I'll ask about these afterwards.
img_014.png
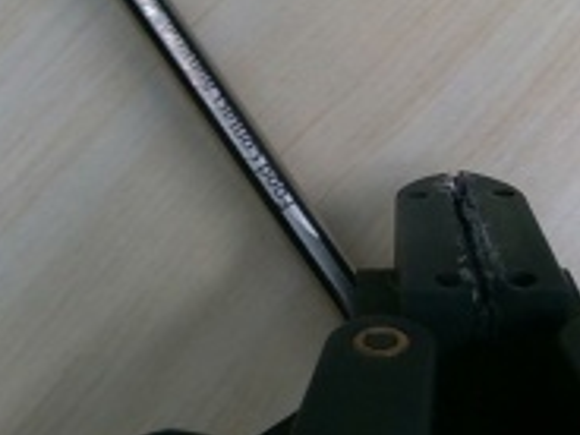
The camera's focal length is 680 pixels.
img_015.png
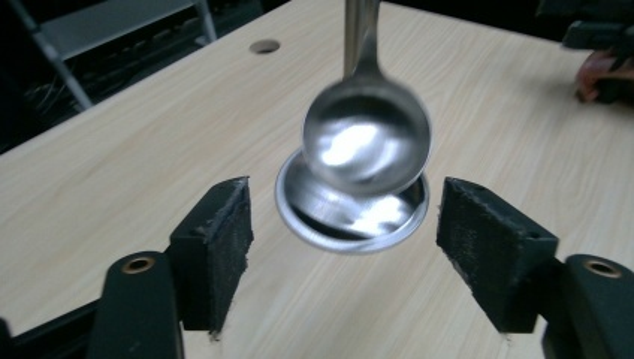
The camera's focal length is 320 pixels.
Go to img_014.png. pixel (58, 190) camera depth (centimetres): 11.7
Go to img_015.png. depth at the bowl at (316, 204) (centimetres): 30.1
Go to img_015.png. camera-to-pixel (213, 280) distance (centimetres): 6.9
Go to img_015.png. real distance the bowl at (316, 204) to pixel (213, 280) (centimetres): 23.3
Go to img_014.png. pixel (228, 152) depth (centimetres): 11.8
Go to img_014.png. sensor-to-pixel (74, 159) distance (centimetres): 11.7
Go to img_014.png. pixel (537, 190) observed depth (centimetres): 11.8
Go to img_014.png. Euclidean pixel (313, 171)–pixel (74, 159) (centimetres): 3.9
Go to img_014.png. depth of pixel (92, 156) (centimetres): 11.7
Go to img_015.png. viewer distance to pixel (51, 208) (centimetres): 31.6
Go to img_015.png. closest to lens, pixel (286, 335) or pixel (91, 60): pixel (286, 335)
